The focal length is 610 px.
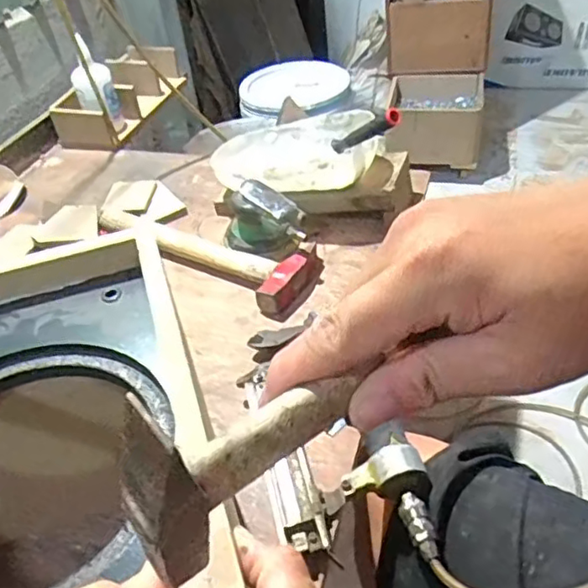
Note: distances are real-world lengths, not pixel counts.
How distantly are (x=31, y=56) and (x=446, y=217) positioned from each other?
1.21 meters

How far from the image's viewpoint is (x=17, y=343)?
37.8 cm

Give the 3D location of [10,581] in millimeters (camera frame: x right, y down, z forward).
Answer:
(-261, 265, 558)

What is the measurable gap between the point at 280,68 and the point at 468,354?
5.047 ft

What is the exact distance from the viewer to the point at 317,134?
92.8 centimetres

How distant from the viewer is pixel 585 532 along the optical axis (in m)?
0.49

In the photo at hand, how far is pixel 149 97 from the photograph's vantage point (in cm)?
125.0

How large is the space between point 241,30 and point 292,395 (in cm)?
159.9

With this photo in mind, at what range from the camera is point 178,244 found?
0.85 m

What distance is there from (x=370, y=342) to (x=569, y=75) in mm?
2282

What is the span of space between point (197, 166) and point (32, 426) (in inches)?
25.25

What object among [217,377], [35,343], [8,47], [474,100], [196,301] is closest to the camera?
[35,343]

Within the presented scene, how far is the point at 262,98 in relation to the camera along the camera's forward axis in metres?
1.56

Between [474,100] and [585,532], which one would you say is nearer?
[585,532]

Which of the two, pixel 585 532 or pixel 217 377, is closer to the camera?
pixel 585 532

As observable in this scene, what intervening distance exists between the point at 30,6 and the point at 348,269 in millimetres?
838

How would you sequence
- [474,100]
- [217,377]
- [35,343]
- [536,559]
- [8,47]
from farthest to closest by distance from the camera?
[474,100] → [8,47] → [217,377] → [536,559] → [35,343]

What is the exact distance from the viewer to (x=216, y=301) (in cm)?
79.7

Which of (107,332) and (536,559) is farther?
(536,559)

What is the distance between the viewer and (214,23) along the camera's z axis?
1603 millimetres

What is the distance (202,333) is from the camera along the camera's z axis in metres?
0.75

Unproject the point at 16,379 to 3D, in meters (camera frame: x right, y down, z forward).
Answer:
(-0.171, 0.053, 0.374)

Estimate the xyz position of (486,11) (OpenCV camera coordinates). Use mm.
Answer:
(546, -801, 1720)
